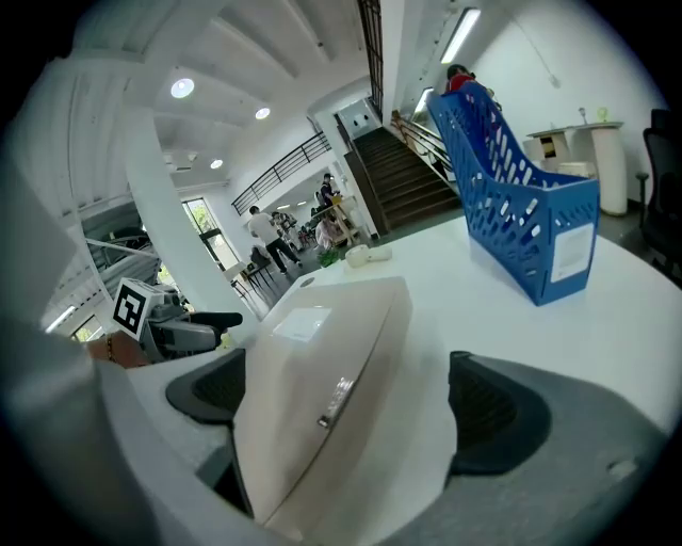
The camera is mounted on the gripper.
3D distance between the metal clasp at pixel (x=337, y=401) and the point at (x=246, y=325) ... 1.24 m
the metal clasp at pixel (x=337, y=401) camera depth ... 0.10 m
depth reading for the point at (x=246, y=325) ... 1.06 m
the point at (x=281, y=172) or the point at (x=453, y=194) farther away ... The point at (x=281, y=172)
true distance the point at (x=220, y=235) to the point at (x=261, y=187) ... 3.04 m
